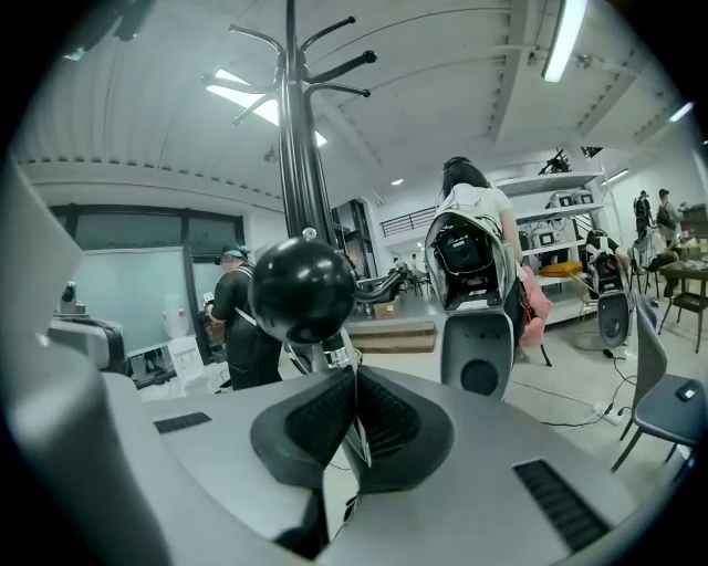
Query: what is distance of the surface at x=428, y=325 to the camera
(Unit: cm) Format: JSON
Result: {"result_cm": 248.4}
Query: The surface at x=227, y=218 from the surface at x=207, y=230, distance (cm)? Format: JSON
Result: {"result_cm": 41.5}
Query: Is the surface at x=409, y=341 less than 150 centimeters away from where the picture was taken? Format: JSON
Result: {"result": false}
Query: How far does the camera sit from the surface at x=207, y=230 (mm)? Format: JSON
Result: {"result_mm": 2008}
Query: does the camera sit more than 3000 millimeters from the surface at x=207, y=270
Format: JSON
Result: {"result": false}
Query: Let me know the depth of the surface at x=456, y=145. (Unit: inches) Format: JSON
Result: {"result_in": 76.9}
